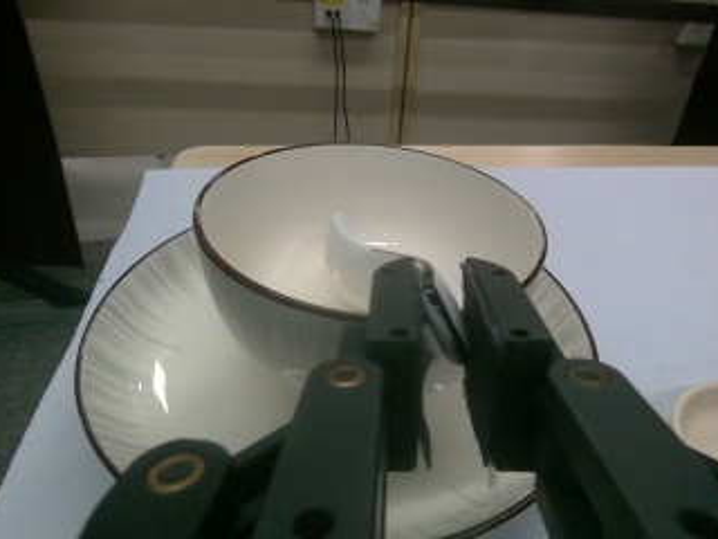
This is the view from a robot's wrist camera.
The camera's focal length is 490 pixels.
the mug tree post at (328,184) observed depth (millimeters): no mug tree post in this image
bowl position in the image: (256,225)
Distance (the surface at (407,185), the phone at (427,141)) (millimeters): can't see any phone
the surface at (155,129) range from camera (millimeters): 1314
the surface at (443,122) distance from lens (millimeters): 1461
